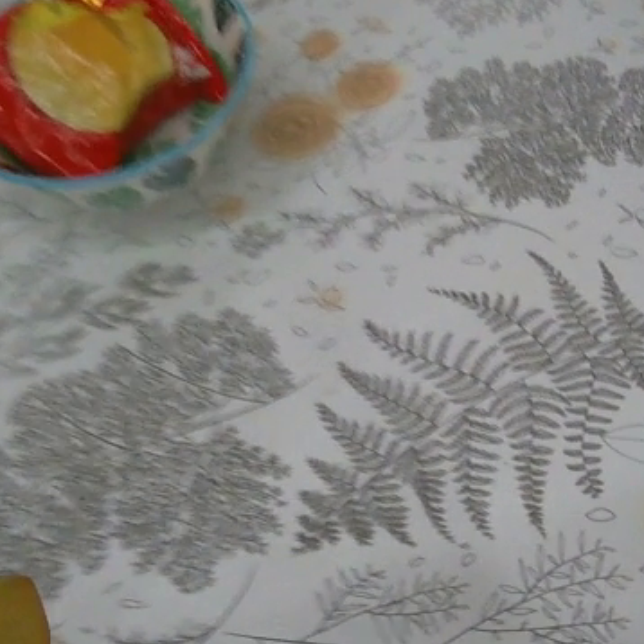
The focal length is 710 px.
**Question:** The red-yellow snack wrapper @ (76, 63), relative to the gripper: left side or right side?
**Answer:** Left

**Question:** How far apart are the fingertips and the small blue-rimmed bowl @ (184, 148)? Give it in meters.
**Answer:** 0.213 m

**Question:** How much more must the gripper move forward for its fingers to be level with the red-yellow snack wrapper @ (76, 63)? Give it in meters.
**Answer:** 0.223 m

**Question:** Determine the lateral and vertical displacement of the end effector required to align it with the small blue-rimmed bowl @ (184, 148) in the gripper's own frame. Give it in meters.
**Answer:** Left 0.075 m; up 0.026 m

